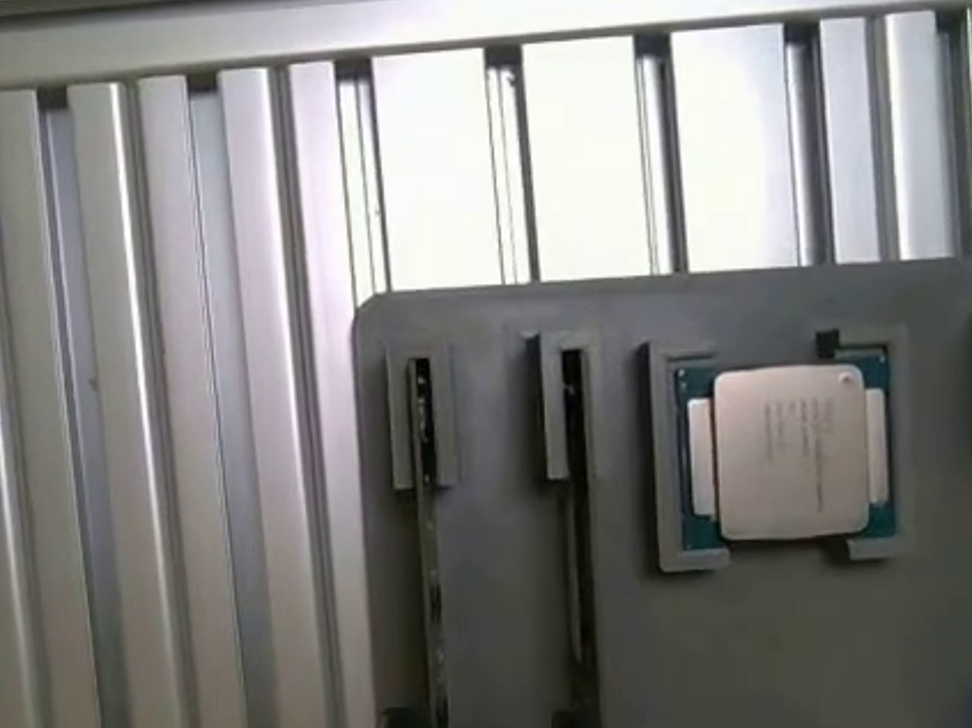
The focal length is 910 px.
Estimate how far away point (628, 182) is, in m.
0.241
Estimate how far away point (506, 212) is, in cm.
24.3
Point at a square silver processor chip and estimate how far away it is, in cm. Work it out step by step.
Location: (791, 428)
Opposite edges: (788, 366), (796, 538)
Apparent size = sqrt((796 - 788)^2 + (538 - 366)^2) = 172 px
Actual size: about 4.2 cm
Distance = focal length * actual size / apparent size = 910 * 4.2 / 172 = 22.2 cm
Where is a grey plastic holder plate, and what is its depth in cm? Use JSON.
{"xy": [791, 676], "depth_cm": 23.7}
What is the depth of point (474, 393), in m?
0.236
